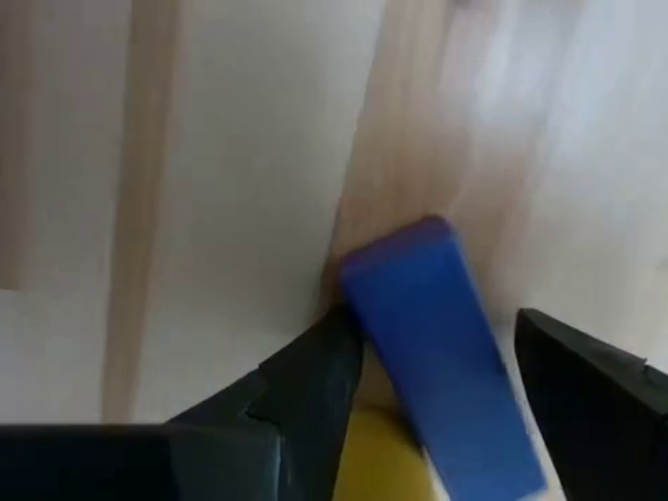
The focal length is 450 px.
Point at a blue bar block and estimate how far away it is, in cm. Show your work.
Position in the image: (409, 290)
Endpoints: (395, 387), (496, 349)
Span in pixels = √((496 − 395)² + (387 − 349)²) = 108 px
Real span ≈ 2.2 cm
Depth = focal length × real span ÷ span in pixels = 450 × 2.2 ÷ 108 = 9.2 cm
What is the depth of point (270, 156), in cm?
8.7
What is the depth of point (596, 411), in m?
0.070
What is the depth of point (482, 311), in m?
0.090
